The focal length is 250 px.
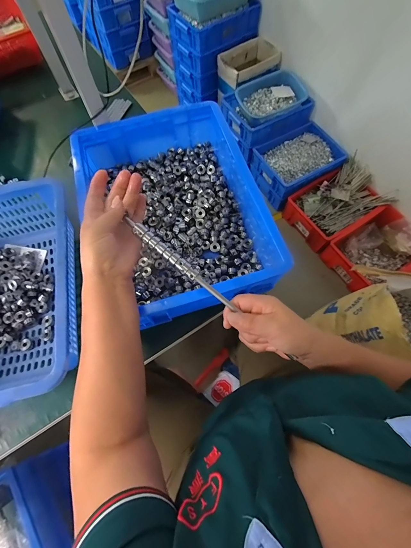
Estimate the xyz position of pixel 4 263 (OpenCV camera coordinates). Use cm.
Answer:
(-39.6, -2.0, 50.0)

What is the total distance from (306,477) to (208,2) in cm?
191.4

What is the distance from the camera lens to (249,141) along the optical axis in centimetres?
137.9

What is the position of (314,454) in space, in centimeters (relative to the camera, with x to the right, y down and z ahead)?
(9.2, 15.3, 21.5)

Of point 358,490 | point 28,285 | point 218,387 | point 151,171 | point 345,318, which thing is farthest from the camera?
point 345,318

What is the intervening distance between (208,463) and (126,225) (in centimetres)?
29.8

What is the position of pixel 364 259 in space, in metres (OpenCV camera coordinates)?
(0.812, -0.075, 1.301)

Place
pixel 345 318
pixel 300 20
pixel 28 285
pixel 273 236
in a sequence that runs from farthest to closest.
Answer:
1. pixel 300 20
2. pixel 345 318
3. pixel 28 285
4. pixel 273 236

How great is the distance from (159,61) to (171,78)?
0.164m

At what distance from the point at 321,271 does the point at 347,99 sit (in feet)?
2.996

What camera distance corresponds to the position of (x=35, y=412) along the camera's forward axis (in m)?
0.420

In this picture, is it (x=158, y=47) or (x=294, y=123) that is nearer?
(x=294, y=123)

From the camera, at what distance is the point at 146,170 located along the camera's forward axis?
56.2cm

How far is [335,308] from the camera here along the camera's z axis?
3.213ft

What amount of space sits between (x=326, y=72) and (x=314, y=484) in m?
1.794

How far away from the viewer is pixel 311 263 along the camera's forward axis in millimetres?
1393

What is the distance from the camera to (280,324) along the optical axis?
1.006 feet

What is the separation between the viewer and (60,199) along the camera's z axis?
438 mm

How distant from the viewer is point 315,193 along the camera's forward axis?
1.372 m

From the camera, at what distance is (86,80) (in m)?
0.444

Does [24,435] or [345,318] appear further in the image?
[345,318]

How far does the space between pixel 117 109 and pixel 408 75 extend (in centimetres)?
107.6

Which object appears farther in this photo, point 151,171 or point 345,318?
point 345,318
